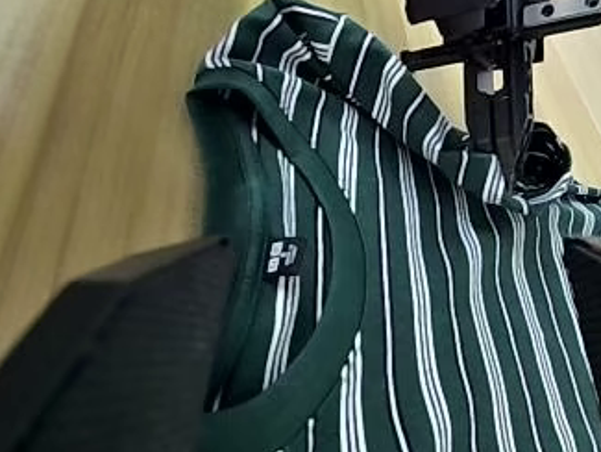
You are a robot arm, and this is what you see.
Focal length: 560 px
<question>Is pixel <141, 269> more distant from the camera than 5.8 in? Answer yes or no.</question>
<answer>no</answer>
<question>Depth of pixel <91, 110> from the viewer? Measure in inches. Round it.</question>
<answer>Roughly 8 in from the viewpoint.</answer>
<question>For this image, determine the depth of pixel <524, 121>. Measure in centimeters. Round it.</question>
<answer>28 cm or so.</answer>
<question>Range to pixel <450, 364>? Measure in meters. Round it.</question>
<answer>That's 0.23 m.</answer>
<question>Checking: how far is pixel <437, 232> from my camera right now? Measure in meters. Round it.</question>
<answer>Roughly 0.27 m from the viewpoint.</answer>
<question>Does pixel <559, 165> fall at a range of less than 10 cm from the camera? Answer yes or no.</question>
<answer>no</answer>
